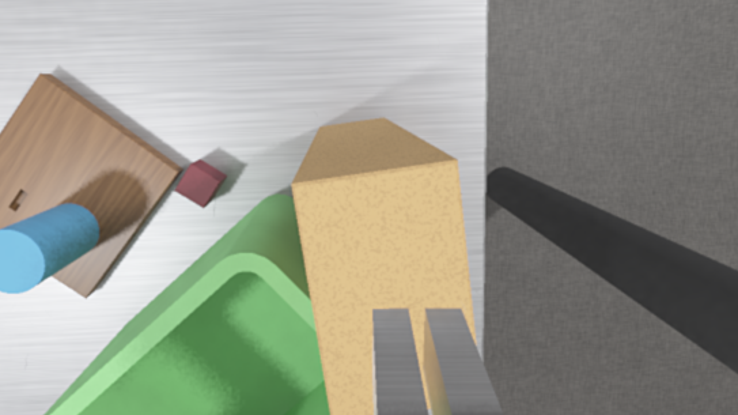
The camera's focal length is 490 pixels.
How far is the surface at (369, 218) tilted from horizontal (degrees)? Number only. 0
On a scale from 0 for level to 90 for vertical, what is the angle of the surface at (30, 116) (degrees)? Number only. 0
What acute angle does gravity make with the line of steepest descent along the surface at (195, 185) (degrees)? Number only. 90
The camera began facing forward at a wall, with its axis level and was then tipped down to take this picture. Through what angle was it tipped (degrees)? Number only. 76
